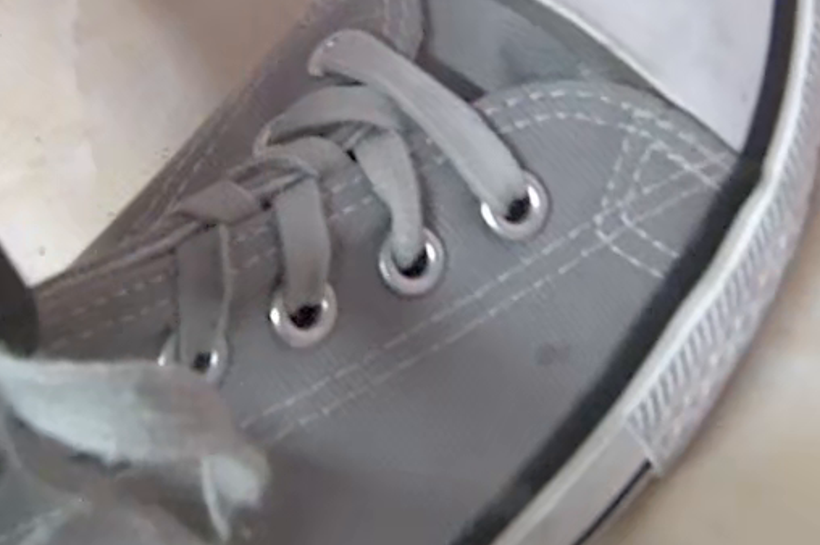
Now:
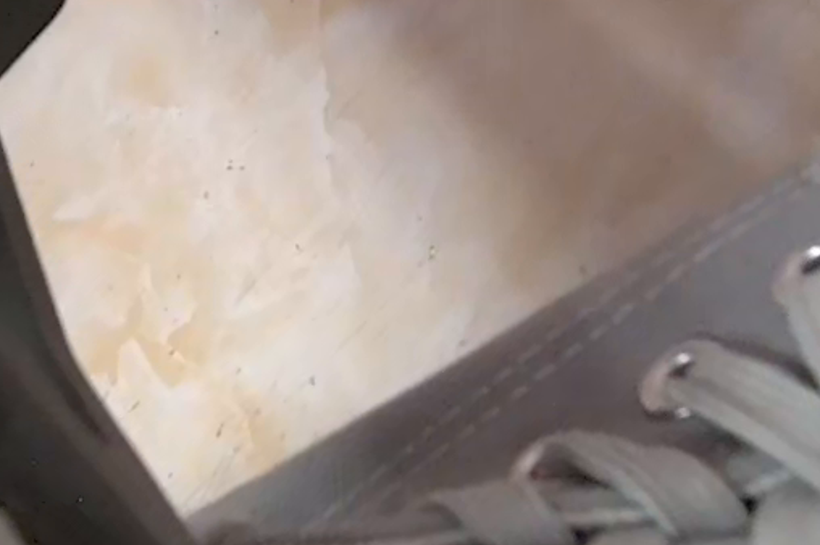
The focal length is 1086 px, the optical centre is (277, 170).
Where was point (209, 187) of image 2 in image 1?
out of view
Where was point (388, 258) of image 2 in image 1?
[124, 155]
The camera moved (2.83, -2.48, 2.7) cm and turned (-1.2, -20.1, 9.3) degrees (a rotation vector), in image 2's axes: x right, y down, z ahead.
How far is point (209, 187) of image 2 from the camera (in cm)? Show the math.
Match in image 1: out of view, so can't triangulate
Depth: about 25.0 cm
